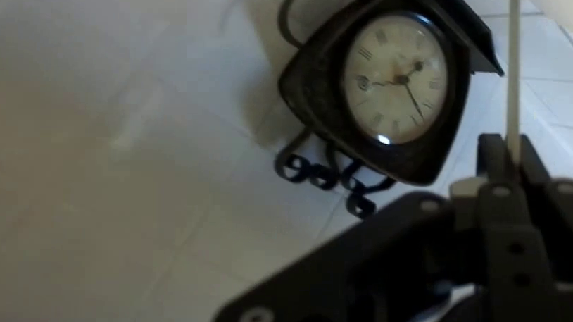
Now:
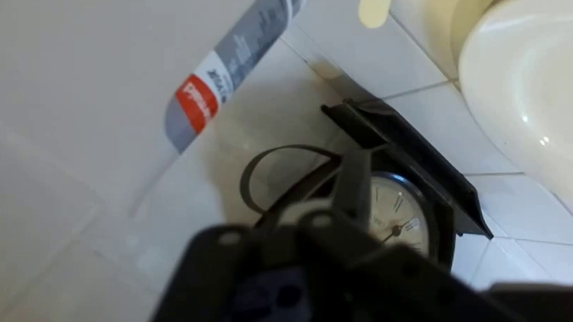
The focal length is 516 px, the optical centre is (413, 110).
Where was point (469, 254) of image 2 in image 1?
[481, 91]
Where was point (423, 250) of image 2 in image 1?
[441, 87]
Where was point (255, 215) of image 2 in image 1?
[293, 49]
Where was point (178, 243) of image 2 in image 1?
[226, 73]
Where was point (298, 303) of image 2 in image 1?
on the gripper
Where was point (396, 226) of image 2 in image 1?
[419, 62]
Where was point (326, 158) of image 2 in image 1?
out of view
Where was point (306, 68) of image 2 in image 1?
out of view
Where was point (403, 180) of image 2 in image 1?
[425, 19]
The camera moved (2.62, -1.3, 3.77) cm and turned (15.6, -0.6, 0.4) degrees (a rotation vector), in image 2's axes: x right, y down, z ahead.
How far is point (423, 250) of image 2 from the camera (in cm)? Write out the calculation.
Same point in image 1: (441, 87)
Lens distortion: small
With the camera's turn undone = (441, 87) rotated by (-15.6, 0.6, -0.4) degrees = (448, 229)
Disparity in x = 448 - 423 = 25 px
Pixels from centre = 448 - 413 = 35 px
Depth = (focal length * move right - pixels from centre * move ahead) / disparity = (516 * 2.62 - 35 * 3.77) / 25 = (1351.92 - 131.95) / 25 = 1219.97 / 25 = 48.8 cm
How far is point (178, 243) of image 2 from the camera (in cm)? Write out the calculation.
Same point in image 1: (226, 73)
Lens distortion: small
With the camera's turn undone = (226, 73) rotated by (-15.6, 0.6, -0.4) degrees = (229, 216)
Disparity in x = 229 - 178 = 51 px
Pixels from centre = 229 - 413 = -184 px
Depth = (focal length * move right - pixels from centre * move ahead) / disparity = (516 * 2.62 - (-184) * 3.77) / 51 = (1351.92 - (-693.68)) / 51 = 2045.6 / 51 = 40.1 cm
